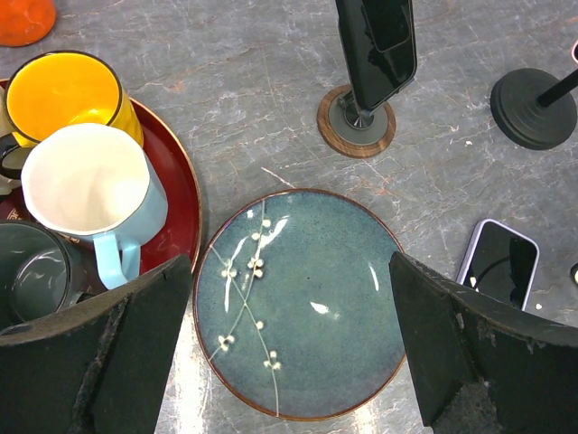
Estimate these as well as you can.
Question: How far into the scene is the spot at x=426, y=354, counting from the camera? Give it in inches. Answer in JSON.
Answer: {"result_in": 4.3}

Question: What's the distance to the spot at x=368, y=417 from the camera position? Give it in inches. Answer in JSON.
Answer: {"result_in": 13.2}

Question: the plate at x=312, y=357 further than 20 inches from cam
Answer in JSON.
Answer: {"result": false}

Question: What's the distance from my viewpoint to the spot at x=368, y=229? Give it in inches. Answer in JSON.
Answer: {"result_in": 14.2}

Question: I'd like the distance from the camera to the spot at x=302, y=270. Give it in inches. Answer in JSON.
Answer: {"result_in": 14.0}

